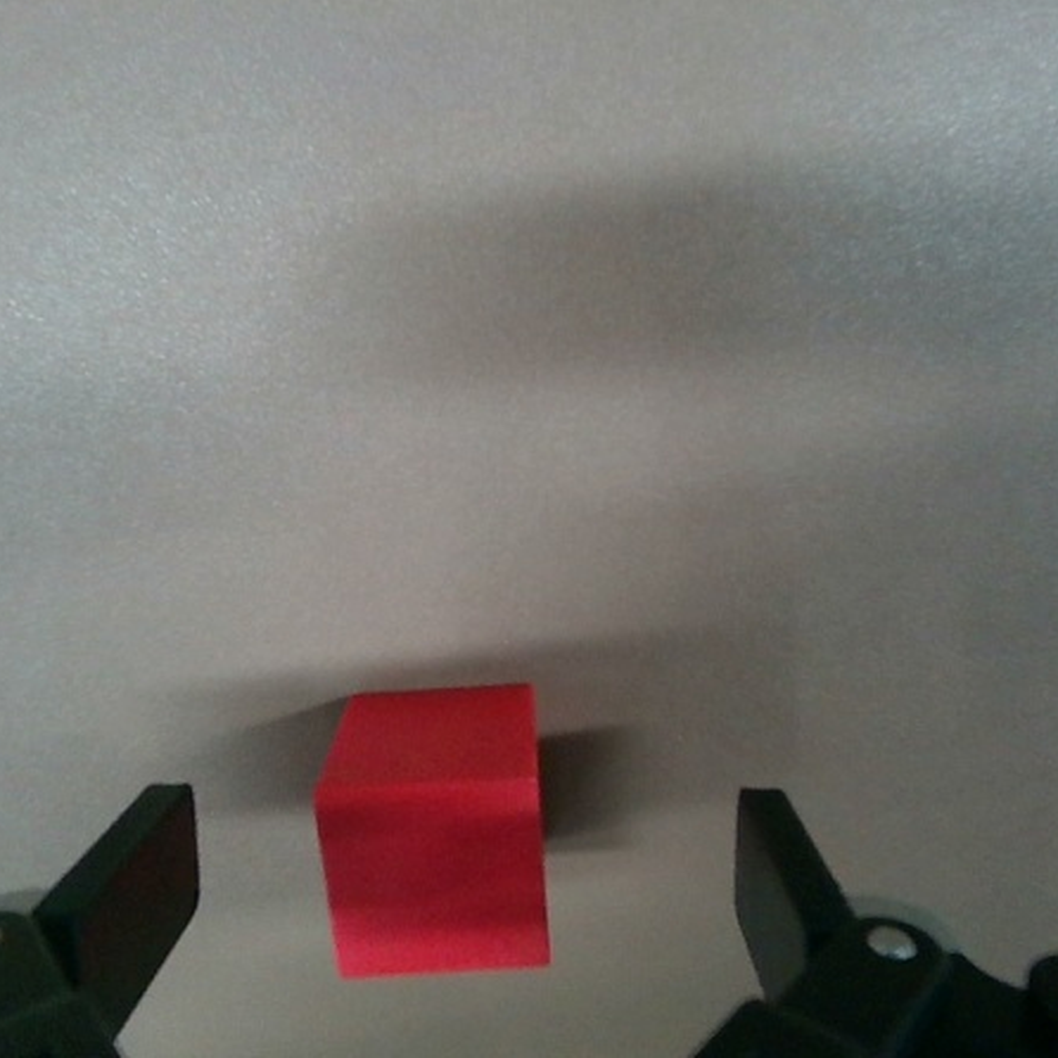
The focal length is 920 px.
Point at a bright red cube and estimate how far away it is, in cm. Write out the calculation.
Location: (435, 831)
Edges: (421, 692), (438, 973)
Span in the image = √((438 − 421)² + (973 − 692)²) = 282 px
True span ≈ 4.5 cm
Distance = focal length × true span ÷ span in the image = 920 × 4.5 ÷ 282 = 14.7 cm
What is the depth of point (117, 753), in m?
0.173
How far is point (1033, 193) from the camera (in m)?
0.147
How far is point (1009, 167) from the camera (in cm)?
14.6
